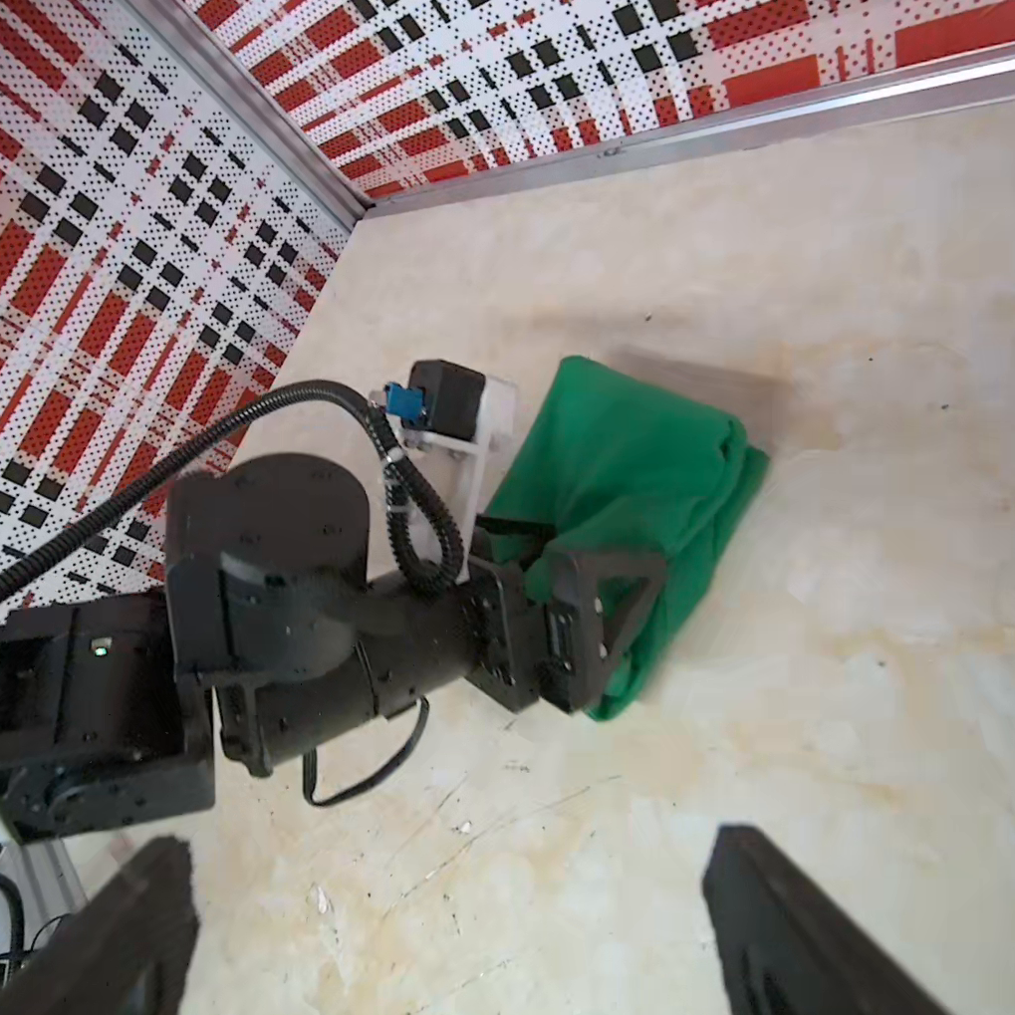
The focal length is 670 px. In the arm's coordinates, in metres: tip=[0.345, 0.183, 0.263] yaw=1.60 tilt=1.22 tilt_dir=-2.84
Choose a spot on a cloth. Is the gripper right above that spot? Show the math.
Cloth: at (639, 467)
Spot straight below the gripper: (835, 989)
Gap right in the image ≈ -0.016 m
Gap up in the image ≈ 0.222 m
Image right, in the arm's axes = (cos(yaw), sin(yaw)) = (cos(1.60), sin(1.60)) = (-0.029, 1.000)
Image up, in the arm's axes = (-sin(yaw), cos(yaw)) = (-1.000, -0.029)
Move = gap right × image right + gap up × image up = -0.016 × (-0.029, 1.000) + 0.222 × (-1.000, -0.029) = (-0.222, -0.022) m
Goal = tip + move = (0.345, 0.183) + (-0.222, -0.022) = (0.123, 0.161) m
Distance to move = √((-0.222)² + (-0.022)²) = 0.223 m
Lined up (within 0.02 m)? 0.223 ≥ 0.02, so no
